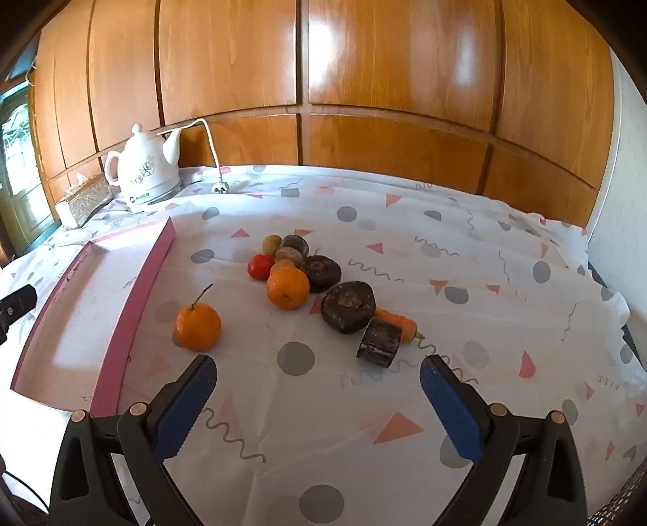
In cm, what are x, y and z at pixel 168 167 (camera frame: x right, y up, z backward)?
(-32.3, 24.6, -42.4)

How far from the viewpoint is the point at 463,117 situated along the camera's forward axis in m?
0.335

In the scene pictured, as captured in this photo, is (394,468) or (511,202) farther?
(511,202)

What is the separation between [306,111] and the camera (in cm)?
41.0

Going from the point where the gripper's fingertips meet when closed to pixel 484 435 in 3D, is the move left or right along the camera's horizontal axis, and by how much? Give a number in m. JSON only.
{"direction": "right", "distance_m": 0.049}

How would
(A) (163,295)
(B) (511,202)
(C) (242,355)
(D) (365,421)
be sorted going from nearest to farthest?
1. (D) (365,421)
2. (C) (242,355)
3. (A) (163,295)
4. (B) (511,202)

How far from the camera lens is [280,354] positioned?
0.193 m

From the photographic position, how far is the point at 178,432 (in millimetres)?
65

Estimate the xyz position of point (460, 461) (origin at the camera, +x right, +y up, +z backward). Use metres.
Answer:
(0.100, -0.126, -0.119)

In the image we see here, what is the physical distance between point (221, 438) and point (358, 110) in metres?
0.518

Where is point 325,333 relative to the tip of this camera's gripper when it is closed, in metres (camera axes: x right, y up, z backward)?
(0.005, -0.007, -0.081)

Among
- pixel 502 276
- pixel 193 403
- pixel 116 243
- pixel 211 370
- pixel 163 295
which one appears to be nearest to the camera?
pixel 193 403

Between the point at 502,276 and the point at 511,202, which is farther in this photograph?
the point at 511,202

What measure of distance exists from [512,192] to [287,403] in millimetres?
574

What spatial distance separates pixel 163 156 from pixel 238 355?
47.1cm

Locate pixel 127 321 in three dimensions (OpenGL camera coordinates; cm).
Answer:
(-17.9, -3.7, -18.2)

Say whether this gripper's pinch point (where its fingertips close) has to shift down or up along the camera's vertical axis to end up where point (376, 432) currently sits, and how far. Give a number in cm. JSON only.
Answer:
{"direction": "down", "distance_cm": 6.6}

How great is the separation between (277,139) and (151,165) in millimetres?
274

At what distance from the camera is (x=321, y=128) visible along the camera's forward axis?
1.390ft

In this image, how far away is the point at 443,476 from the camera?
0.113 m

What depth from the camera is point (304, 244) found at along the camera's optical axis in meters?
0.269

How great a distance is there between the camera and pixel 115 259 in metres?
0.289

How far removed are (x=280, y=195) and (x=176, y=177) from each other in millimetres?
294

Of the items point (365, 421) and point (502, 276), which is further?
point (502, 276)

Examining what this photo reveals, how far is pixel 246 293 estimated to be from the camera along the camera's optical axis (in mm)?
244

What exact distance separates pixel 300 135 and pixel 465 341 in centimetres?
46.4

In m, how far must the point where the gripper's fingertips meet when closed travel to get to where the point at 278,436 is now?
0.073
